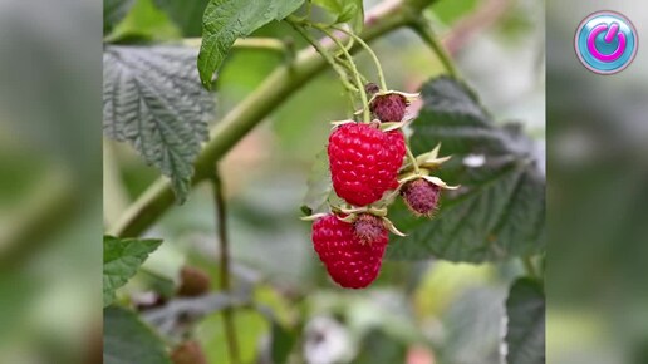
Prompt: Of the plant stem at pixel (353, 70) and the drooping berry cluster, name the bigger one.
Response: The drooping berry cluster

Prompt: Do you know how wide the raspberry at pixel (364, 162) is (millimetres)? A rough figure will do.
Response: 19 millimeters

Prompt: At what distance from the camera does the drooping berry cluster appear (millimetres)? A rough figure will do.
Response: 431 millimeters

